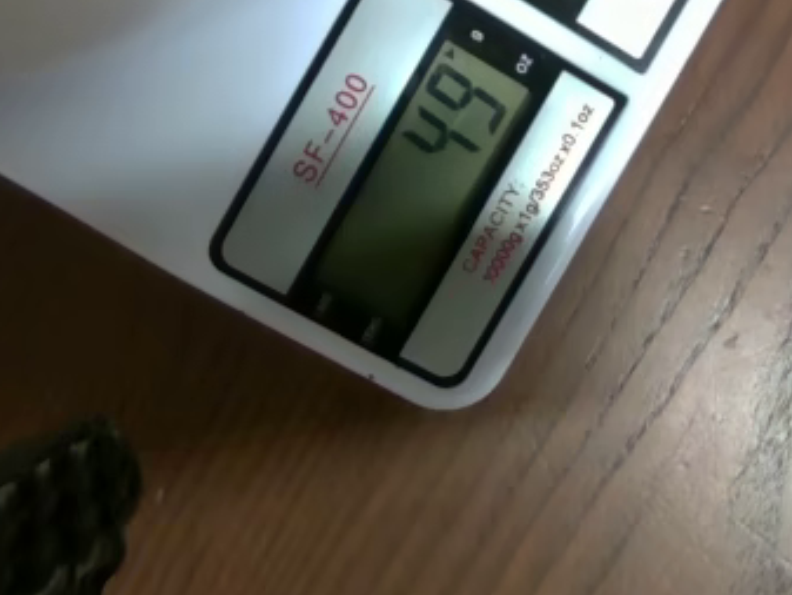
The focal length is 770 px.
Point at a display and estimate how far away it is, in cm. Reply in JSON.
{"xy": [400, 234], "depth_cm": 14.8}
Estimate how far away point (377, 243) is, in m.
0.148
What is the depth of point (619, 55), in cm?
15.0
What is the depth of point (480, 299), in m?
0.151
